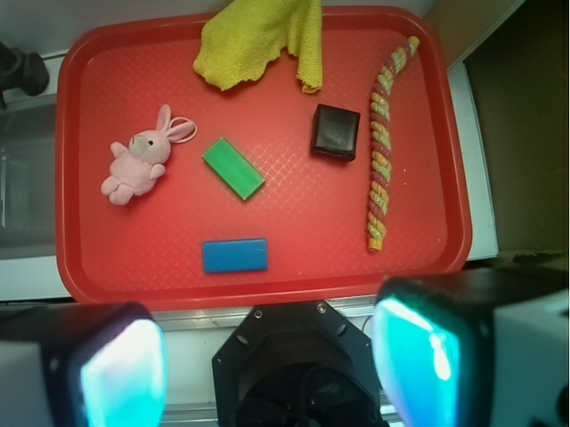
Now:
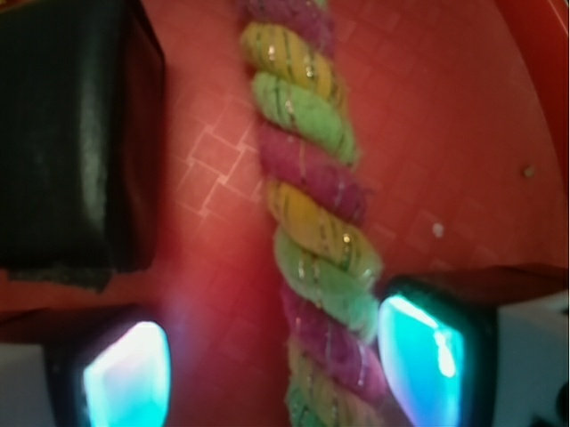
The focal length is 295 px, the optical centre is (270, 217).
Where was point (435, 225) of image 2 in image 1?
[404, 169]
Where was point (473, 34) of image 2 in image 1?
[425, 133]
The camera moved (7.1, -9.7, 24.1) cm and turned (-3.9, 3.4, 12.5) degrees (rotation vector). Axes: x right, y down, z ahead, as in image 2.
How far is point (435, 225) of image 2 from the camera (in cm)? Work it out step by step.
Match in image 1: (404, 169)
Lens distortion: small
Without the rotation = (404, 169) rotated by (3.9, -3.4, -12.5) degrees = (370, 124)
Shift in y = 124 − 225 = -101 px
Pixels from centre = 124 − 217 = -93 px
Depth = (focal length × move down − pixels from centre × move ahead) / shift = (295 × (-9.7) − (-93) × 24.1) / (-101) = (-2861.5 − (-2241.3)) / (-101) = -620.2 / (-101) = 6.1 cm
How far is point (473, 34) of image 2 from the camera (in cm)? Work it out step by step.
Match in image 1: (425, 133)
Lens distortion: too large to triangulate
Depth ≈ 6.8 cm
